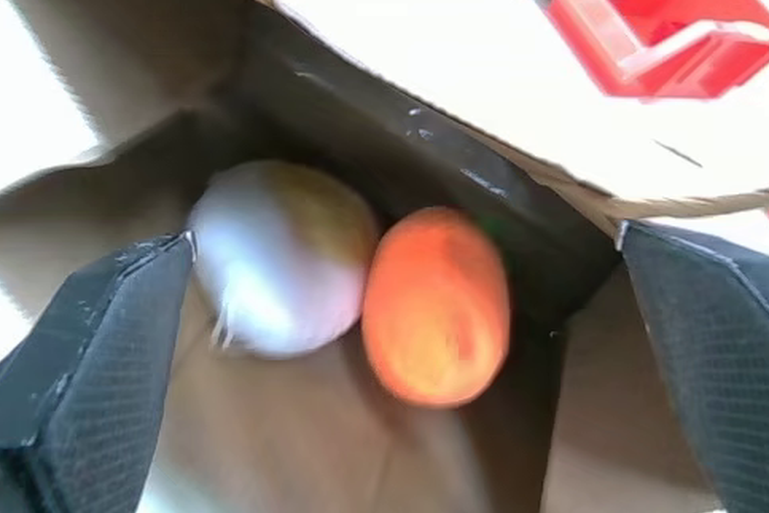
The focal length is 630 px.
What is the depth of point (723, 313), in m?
0.073
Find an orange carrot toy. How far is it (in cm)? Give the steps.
Pixel: (437, 300)
Edge pixels: (435, 209), (435, 405)
Size in pixels = 405 - 209 = 196 px
Actual size ≈ 6.6 cm
Distance = focal length × actual size / size in pixels = 630 × 6.6 / 196 = 21.2 cm
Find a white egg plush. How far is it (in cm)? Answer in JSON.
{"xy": [290, 206], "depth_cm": 21.9}
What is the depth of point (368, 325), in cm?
21.0
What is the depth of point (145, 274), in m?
0.081
